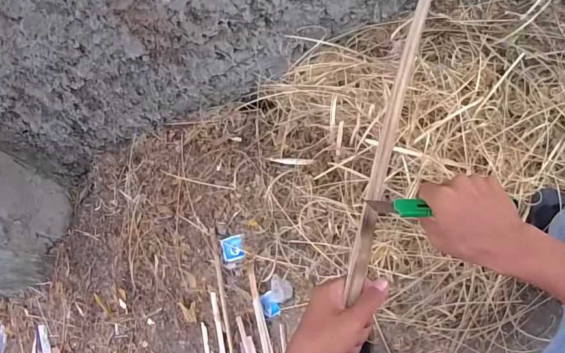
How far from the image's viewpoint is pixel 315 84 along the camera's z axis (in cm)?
88.2

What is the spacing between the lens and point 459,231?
353 mm

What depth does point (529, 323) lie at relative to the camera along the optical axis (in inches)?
26.06

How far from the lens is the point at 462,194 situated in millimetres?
355

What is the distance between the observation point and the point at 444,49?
0.904 metres

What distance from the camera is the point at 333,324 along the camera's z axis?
0.348 m

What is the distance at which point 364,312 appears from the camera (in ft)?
1.210

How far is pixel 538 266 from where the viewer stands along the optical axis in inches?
12.07
